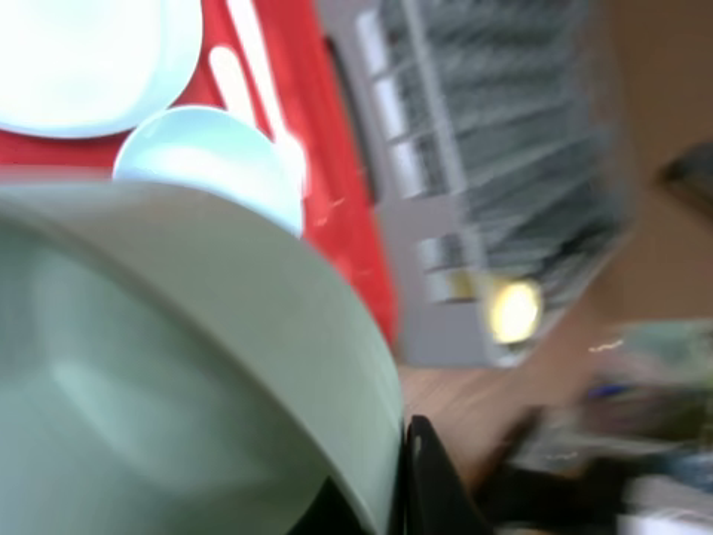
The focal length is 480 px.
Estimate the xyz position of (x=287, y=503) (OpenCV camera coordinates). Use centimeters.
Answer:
(-1.7, 5.9, 12.2)

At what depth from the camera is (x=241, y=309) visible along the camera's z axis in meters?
0.067

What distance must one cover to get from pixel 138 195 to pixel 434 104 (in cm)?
32.5

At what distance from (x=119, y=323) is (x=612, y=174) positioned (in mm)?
819

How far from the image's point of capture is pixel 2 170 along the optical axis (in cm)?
25.3

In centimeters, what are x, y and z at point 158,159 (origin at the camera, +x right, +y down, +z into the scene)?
(-11.8, -6.5, 30.0)

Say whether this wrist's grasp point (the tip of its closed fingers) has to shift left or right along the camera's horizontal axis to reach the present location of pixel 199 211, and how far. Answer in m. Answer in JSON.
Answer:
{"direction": "left", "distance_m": 0.033}

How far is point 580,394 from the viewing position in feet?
2.730

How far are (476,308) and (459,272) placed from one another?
0.108 ft

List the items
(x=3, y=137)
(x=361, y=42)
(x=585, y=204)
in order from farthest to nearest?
1. (x=585, y=204)
2. (x=361, y=42)
3. (x=3, y=137)

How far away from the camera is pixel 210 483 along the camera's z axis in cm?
12.8

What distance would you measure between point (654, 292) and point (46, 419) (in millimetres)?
935

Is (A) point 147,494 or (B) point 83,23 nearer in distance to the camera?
(A) point 147,494

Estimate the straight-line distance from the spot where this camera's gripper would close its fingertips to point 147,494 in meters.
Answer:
0.075

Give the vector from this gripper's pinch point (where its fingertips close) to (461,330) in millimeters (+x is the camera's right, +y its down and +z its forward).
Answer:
(85, 21, 322)

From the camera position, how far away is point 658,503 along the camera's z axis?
16.96 inches

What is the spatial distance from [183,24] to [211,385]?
0.880 ft

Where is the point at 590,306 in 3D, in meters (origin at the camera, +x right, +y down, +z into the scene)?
(0.454, 0.076, 0.897)

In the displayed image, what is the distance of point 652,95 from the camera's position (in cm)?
73.2

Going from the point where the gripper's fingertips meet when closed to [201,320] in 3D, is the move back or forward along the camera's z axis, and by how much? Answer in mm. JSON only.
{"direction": "back", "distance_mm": 34}

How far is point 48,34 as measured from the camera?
0.880ft

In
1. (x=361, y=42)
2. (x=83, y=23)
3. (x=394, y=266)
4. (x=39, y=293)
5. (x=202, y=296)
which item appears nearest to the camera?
(x=202, y=296)

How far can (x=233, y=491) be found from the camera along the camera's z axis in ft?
0.414

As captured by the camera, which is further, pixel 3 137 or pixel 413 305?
pixel 413 305

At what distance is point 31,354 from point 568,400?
2.698 ft

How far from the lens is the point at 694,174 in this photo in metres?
0.265

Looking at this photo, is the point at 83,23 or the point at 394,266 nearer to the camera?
the point at 83,23
